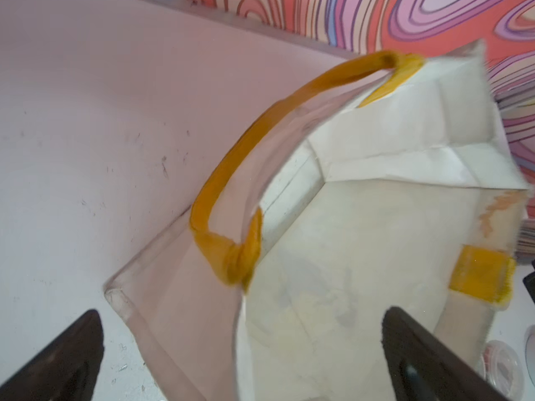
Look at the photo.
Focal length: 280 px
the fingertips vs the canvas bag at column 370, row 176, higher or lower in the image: lower
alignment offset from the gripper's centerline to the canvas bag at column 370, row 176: 16cm to the right and 7cm down
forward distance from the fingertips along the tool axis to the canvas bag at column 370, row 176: 23cm
